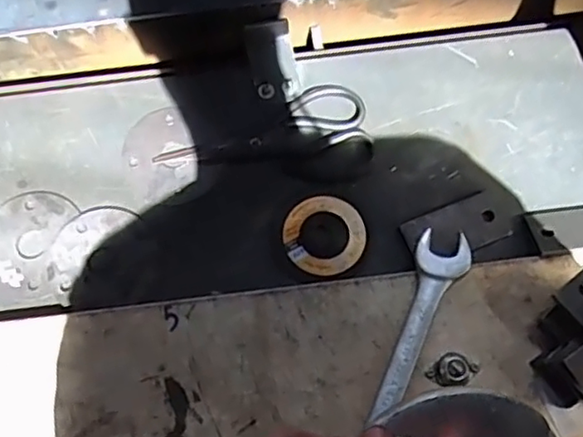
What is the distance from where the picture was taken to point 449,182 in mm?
639

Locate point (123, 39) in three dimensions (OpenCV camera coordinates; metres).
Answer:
(-0.193, -0.206, 0.724)

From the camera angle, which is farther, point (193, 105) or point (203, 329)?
point (193, 105)

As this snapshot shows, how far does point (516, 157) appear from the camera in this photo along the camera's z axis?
64.4 centimetres

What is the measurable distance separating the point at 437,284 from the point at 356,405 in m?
0.133

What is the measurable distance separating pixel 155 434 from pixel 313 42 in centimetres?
46.5

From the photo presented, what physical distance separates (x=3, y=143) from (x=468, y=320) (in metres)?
0.501

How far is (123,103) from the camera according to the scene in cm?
67.4

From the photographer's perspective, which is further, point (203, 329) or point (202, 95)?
point (202, 95)

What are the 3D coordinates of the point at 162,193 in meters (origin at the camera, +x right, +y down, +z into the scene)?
(-0.131, -0.025, 0.637)

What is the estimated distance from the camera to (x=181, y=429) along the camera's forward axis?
0.552 metres

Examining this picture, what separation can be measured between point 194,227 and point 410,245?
0.211m

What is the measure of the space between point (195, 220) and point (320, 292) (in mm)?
142

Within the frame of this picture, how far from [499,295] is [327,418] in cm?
19.4

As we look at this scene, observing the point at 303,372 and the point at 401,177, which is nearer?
the point at 303,372

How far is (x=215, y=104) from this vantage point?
663 mm

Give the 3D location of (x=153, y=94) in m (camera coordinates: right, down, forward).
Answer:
(-0.148, -0.132, 0.675)

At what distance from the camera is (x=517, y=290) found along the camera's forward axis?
1.908 feet

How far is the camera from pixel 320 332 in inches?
22.67

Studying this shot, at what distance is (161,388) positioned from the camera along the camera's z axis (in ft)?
1.846

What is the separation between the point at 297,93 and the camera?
66.7 centimetres
